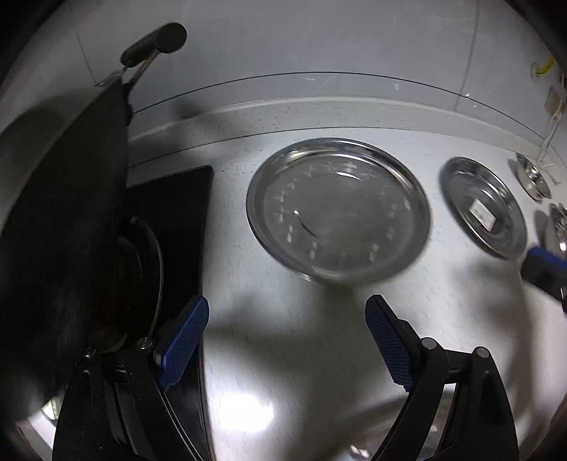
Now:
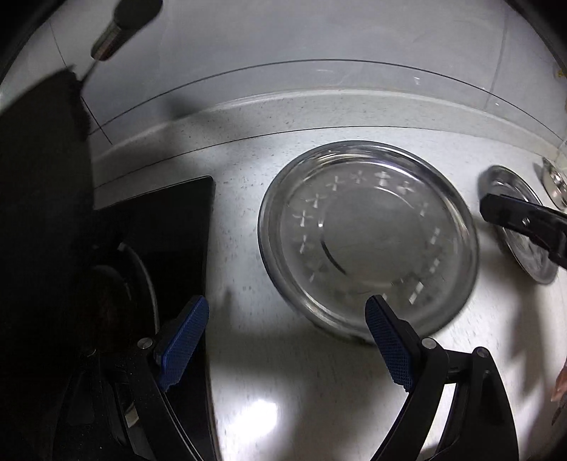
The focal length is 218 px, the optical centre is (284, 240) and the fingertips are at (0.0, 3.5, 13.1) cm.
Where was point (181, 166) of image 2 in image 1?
[186, 157]
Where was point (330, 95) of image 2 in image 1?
[310, 101]
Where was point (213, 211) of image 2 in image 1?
[211, 192]
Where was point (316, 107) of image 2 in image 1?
[298, 111]
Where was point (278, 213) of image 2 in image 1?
[262, 194]
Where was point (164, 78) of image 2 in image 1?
[176, 84]
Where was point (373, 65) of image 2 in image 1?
[347, 76]
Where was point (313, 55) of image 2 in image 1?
[296, 69]
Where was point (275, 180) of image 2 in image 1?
[260, 168]
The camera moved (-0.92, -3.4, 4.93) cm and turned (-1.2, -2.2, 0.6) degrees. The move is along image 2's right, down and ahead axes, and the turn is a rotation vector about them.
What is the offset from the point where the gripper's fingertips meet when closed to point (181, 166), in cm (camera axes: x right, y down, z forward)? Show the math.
Match in image 1: (186, 157)
Lens distortion: too large to triangulate
Depth by eye ≈ 24.2 cm
Right of the camera ≈ -13.0 cm
Down from the camera ≈ -9.3 cm
From the fingertips = (right, down, depth) - fingertips = (-13.0, -9.3, 24.2) - (0.0, 3.5, 13.1) = (-13.0, -12.8, 11.1) cm
Between the fingers? no
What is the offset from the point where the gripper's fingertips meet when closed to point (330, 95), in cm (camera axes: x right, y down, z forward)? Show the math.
Match in image 1: (310, 101)
Lens distortion: too large to triangulate
Depth by eye ≈ 21.1 cm
Right of the camera ≈ 5.4 cm
Down from the camera ≈ -17.0 cm
From the fingertips = (right, down, depth) - fingertips = (5.4, -17.0, 21.1) - (0.0, 3.5, 13.1) = (5.4, -20.5, 8.0) cm
Between the fingers? no
